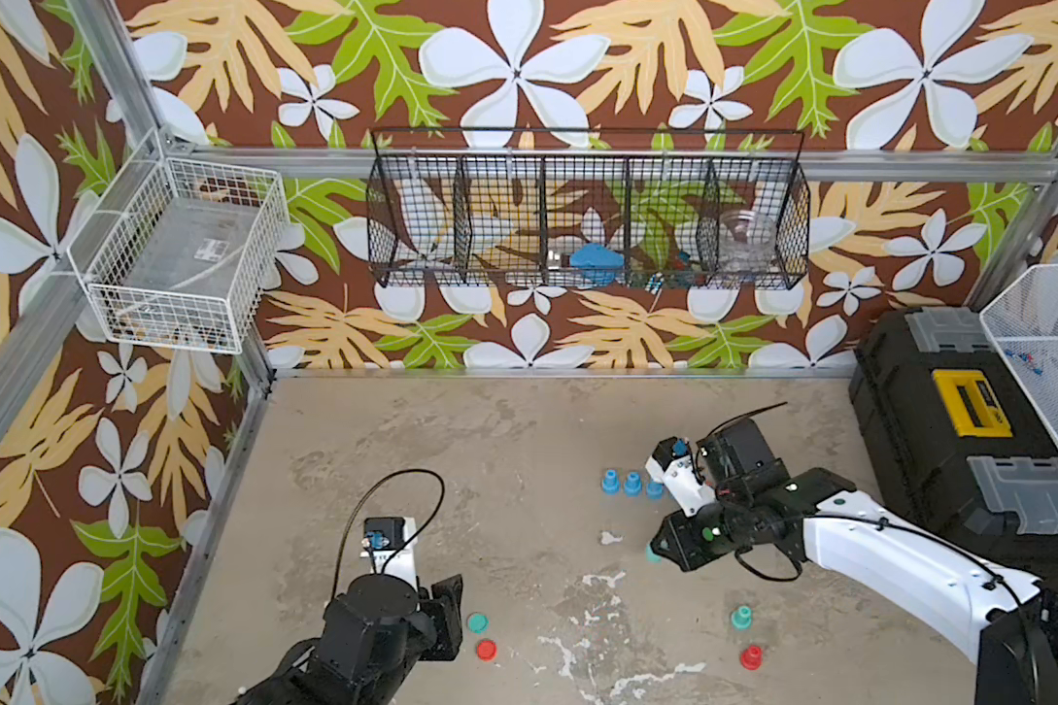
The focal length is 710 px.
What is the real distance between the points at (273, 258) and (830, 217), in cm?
83.4
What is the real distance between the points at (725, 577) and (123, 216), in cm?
87.7
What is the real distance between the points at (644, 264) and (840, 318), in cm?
36.3
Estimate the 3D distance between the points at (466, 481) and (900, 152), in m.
0.77
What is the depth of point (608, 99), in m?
0.90
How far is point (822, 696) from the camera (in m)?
0.89
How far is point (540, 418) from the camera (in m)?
1.17
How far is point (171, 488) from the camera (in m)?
1.00
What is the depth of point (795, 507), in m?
0.64
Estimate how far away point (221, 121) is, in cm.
92.3
